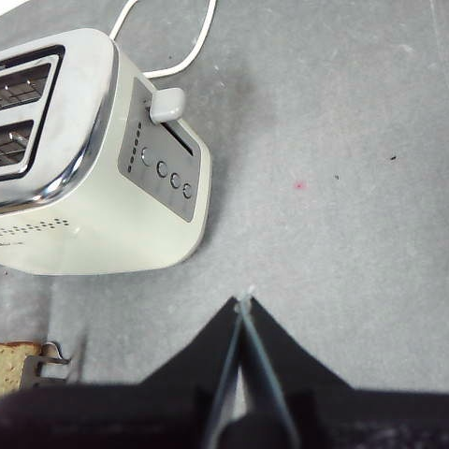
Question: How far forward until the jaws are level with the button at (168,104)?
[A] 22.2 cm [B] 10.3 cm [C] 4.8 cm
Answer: A

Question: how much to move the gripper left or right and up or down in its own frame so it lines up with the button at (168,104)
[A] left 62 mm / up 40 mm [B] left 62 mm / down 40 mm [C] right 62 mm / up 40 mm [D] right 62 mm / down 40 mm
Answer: A

